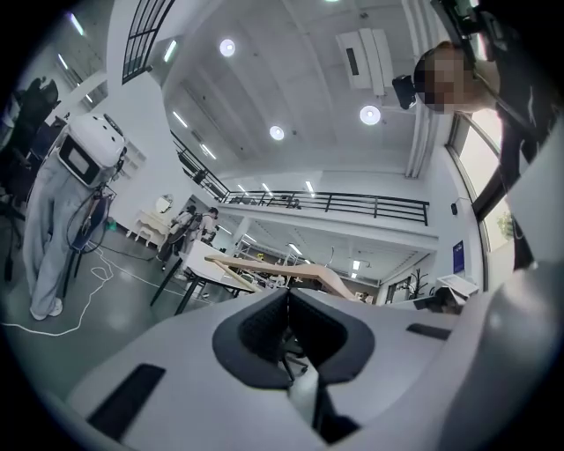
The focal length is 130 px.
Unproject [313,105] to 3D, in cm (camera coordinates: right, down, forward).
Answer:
(101.1, -410.2, 362.8)

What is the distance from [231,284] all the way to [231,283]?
40 mm

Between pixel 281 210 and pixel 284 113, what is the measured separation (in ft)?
12.716

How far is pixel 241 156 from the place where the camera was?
700.5 cm

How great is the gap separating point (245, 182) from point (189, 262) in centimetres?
834.3

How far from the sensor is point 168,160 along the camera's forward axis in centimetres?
283.0

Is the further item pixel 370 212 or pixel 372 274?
pixel 372 274

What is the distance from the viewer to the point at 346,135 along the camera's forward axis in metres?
4.042

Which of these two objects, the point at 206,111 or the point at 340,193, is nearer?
the point at 340,193

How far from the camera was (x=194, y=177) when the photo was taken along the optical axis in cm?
513.7

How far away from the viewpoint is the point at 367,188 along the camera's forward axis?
3.709 m

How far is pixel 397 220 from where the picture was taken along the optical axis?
280.1 cm

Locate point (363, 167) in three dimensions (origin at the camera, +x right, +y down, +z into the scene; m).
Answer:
(2.721, -1.924, 3.961)

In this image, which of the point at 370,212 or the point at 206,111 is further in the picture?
the point at 206,111

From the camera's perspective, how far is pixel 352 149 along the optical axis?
4.415 meters

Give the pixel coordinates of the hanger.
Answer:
(286, 268)

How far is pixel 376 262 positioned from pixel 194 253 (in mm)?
5505

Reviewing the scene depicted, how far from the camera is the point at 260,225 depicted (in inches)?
231.95
